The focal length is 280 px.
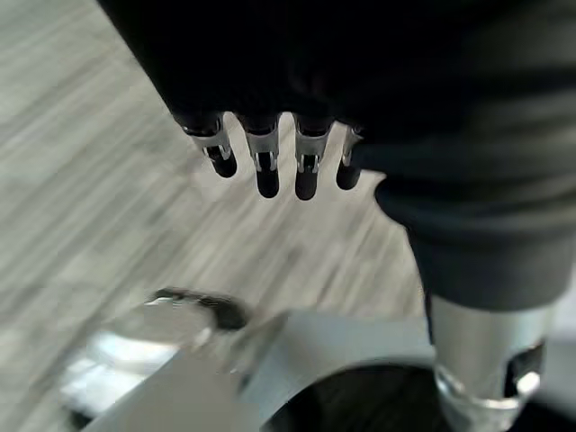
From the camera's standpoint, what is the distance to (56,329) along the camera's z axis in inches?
16.66

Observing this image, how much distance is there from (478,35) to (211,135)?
0.105 metres

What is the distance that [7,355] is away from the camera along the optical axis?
15.50 inches

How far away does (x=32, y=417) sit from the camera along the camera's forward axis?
393mm

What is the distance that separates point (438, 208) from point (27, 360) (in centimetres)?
57.1

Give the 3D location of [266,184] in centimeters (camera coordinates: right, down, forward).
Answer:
(-1.7, -3.0, 17.7)

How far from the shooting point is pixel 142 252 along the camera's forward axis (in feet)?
1.606

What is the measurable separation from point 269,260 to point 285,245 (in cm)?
5.4

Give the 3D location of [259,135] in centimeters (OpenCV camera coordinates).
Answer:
(-1.5, -4.2, 12.2)

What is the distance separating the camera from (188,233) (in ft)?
1.730

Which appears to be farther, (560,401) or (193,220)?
(193,220)

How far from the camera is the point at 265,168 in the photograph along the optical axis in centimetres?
15.8

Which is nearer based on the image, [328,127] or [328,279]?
[328,127]

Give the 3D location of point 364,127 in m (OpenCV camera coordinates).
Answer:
(0.016, -0.024, 0.065)

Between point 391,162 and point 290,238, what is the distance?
0.563 meters

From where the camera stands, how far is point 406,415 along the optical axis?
0.751ft

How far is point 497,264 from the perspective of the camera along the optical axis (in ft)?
0.203

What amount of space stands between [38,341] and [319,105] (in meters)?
0.546

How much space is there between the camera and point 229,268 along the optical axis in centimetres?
54.8

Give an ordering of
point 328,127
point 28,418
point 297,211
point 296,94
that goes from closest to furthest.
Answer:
1. point 296,94
2. point 328,127
3. point 28,418
4. point 297,211

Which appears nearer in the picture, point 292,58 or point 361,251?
point 292,58

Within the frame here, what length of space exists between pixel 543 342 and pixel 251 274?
0.519 m

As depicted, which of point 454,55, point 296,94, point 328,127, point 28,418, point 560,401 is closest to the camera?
point 454,55
